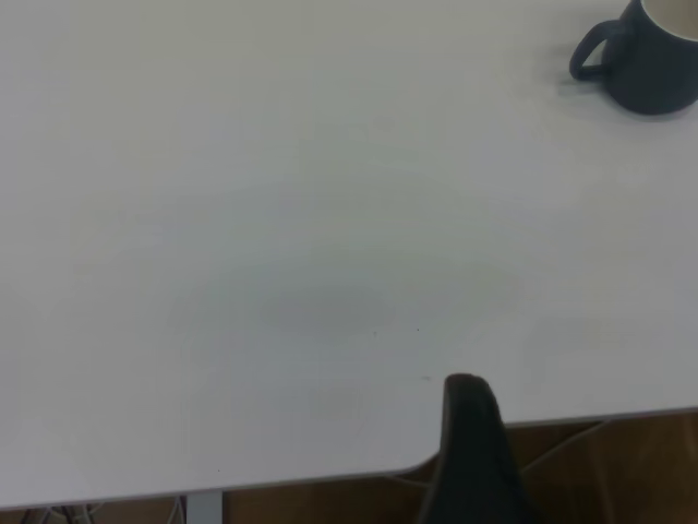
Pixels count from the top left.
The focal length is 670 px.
Query: Estimate how far from the lens the surface at 187,420 is. Use m. Roughly is fine.
Result: 0.46
Query: What's nearer the camera in this picture, the surface at 314,20 or the surface at 412,425?
Result: surface at 412,425
Query: What's the z-distance of the surface at 498,364 from the camera? Use m. Roughly is fine.
Result: 0.48
Query: Need depth of the surface at 584,171 from the camera. Use m. Roughly is fine.
Result: 0.56
